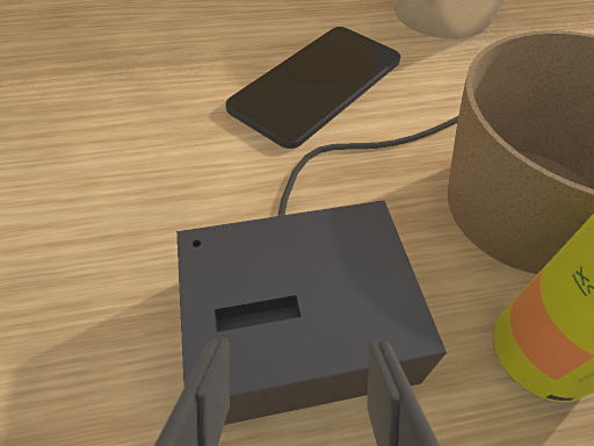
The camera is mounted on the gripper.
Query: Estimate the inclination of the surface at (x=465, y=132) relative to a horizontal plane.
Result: about 81 deg
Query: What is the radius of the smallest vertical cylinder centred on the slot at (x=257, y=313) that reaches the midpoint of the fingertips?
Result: about 5 cm
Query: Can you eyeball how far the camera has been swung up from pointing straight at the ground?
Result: about 36 deg
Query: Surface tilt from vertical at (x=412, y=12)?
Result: about 11 deg
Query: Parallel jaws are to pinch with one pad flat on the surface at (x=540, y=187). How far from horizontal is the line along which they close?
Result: about 8 deg
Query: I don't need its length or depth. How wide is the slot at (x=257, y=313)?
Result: about 1 cm
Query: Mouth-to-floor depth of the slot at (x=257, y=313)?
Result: about 1 cm
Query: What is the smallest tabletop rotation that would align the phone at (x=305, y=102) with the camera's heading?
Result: about 39 deg
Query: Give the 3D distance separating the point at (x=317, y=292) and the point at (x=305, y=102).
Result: about 19 cm
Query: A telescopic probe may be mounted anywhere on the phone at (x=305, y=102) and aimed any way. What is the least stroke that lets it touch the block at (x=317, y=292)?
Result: about 9 cm
